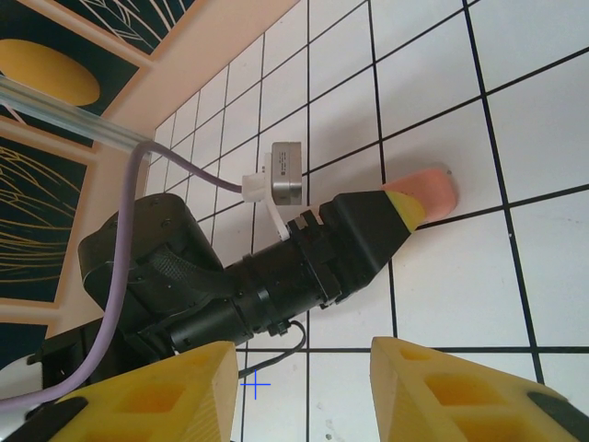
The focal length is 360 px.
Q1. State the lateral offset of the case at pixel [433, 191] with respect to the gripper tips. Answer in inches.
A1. 4.2 inches right to line up with the case at pixel [433, 191].

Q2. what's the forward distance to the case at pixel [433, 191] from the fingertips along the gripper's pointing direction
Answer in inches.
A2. It's 7.9 inches.

